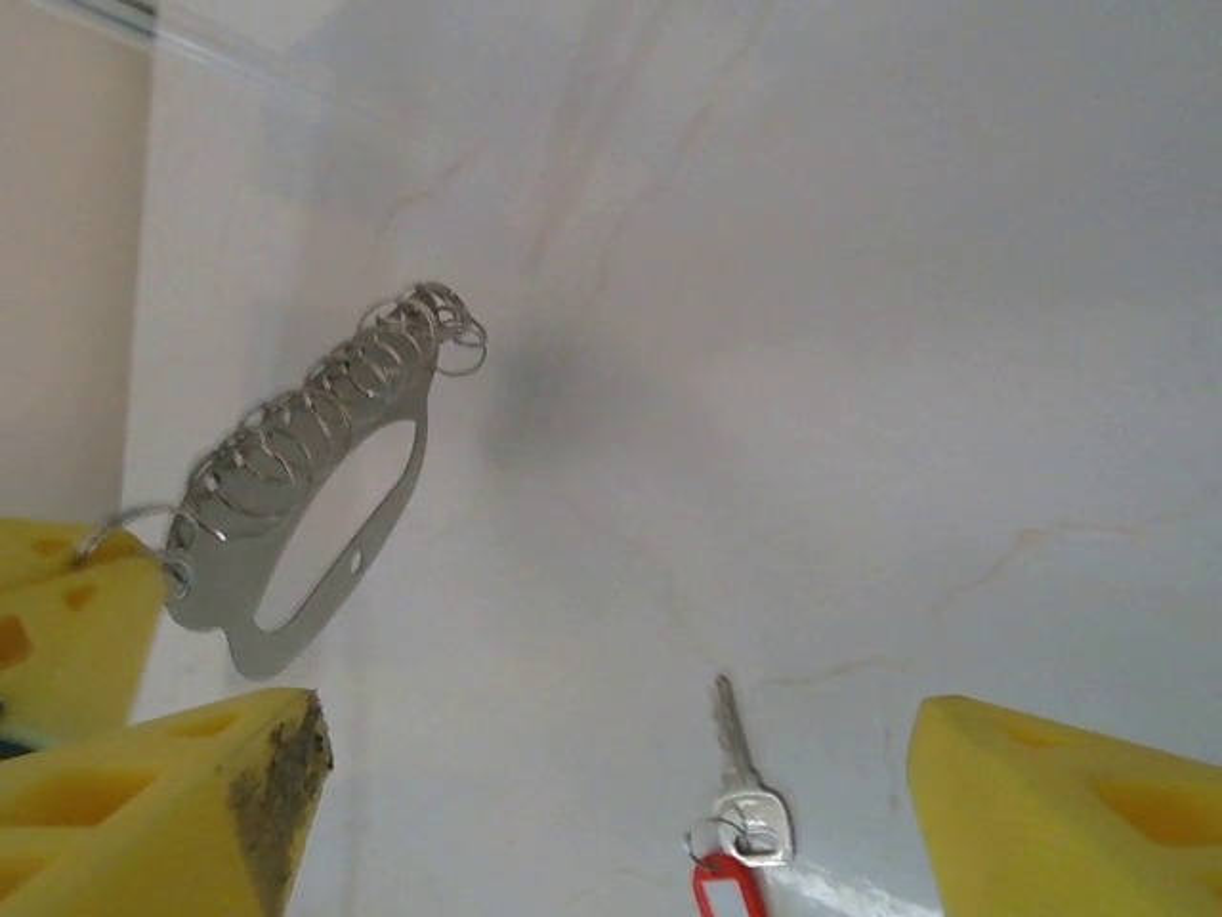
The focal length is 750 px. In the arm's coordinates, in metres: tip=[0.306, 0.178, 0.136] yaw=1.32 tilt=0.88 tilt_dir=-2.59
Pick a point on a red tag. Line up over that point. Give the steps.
Red tag: pixel (722, 883)
Going straight down, the gripper lands at: (945, 633)
Error right in the image: about -0.066 m
Error up in the image: about -0.079 m
Image right, in the arm's axes = (cos(yaw), sin(yaw)) = (cos(1.32), sin(1.32)) = (0.248, 0.969)
Image up, in the arm's axes = (-sin(yaw), cos(yaw)) = (-0.969, 0.248)
Move = error right * image right + error up * image up = -0.066 * (0.248, 0.969) + (-0.079) * (-0.969, 0.248) = (0.060, -0.084) m
New position = tip + move = (0.306, 0.178) + (0.060, -0.084) = (0.366, 0.094) m
Length of the move = sqrt(0.060^2 + (-0.084)^2) = 0.103 m
Lined up before the move (within 0.02 m)? 0.103 >= 0.02, so no
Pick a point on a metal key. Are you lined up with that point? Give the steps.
Metal key: pixel (749, 812)
Going straight down, the gripper lands at: (945, 633)
Error right in the image: about -0.058 m
Error up in the image: about -0.057 m
Image right, in the arm's axes = (cos(yaw), sin(yaw)) = (cos(1.32), sin(1.32)) = (0.248, 0.969)
Image up, in the arm's axes = (-sin(yaw), cos(yaw)) = (-0.969, 0.248)
Move = error right * image right + error up * image up = -0.058 * (0.248, 0.969) + (-0.057) * (-0.969, 0.248) = (0.041, -0.070) m
New position = tip + move = (0.306, 0.178) + (0.041, -0.070) = (0.347, 0.108) m
Length of the move = sqrt(0.041^2 + (-0.070)^2) = 0.081 m
Lined up (within 0.02 m)? 0.081 >= 0.02, so no
